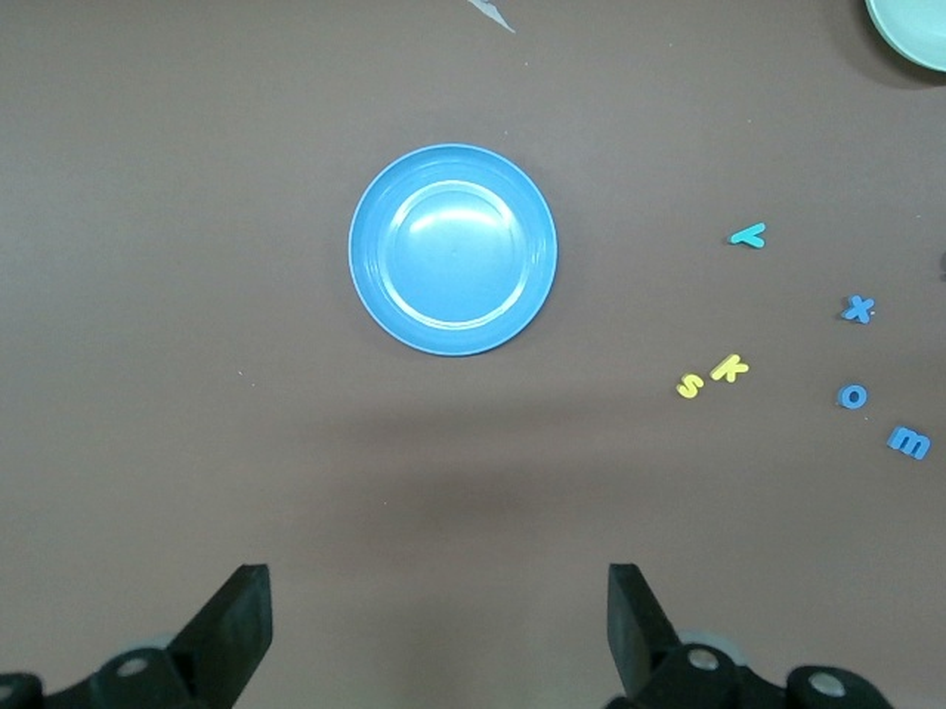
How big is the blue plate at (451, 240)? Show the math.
Actual size ≈ 19.8 cm
Opposite edges: (453, 145), (453, 355)
Apparent size = 355 - 145 = 210 px
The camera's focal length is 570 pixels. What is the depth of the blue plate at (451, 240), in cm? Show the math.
Distance from the camera = focal length * actual size / apparent size = 570 * 19.8 / 210 = 53.7 cm
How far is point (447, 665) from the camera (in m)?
0.631
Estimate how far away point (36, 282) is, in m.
0.577
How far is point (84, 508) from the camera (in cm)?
61.2
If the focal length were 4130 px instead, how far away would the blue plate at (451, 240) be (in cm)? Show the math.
Distance from the camera = focal length * actual size / apparent size = 4130 * 19.8 / 210 = 389.4 cm
